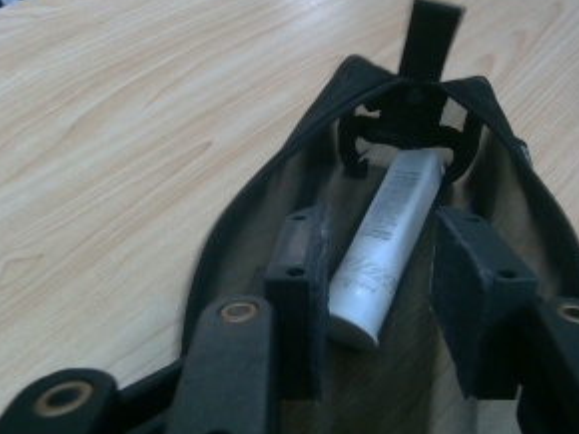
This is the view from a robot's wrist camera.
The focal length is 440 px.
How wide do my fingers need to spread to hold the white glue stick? 22 mm
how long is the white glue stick 89 mm
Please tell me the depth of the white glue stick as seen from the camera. 160 mm
